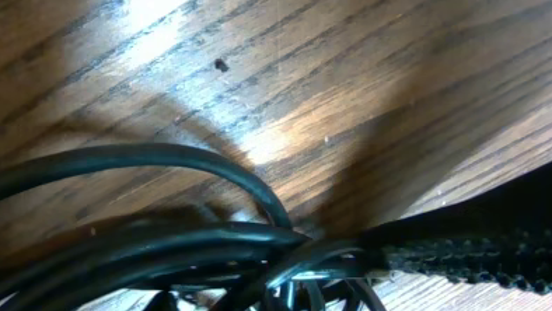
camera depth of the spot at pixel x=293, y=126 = 4.0 in
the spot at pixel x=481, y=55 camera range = 4.6 in
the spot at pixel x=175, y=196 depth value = 3.7 in
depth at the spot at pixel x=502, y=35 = 4.6 in
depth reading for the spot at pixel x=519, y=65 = 4.9 in
